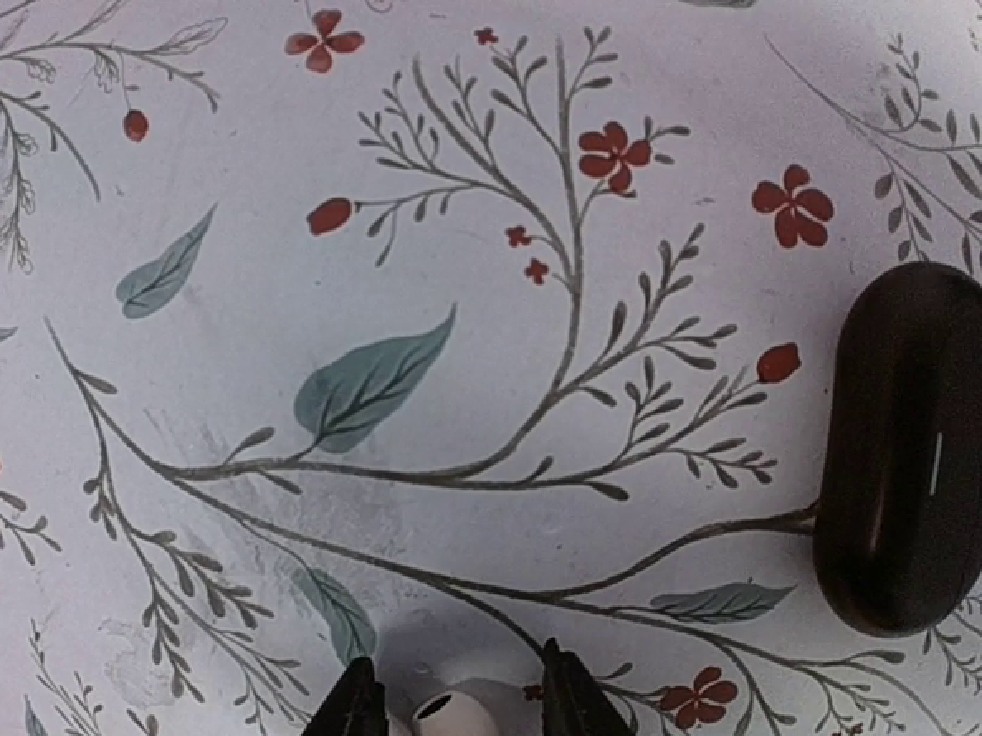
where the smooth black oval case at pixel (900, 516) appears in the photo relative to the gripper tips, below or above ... above
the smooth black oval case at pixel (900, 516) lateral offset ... 7.0 cm right
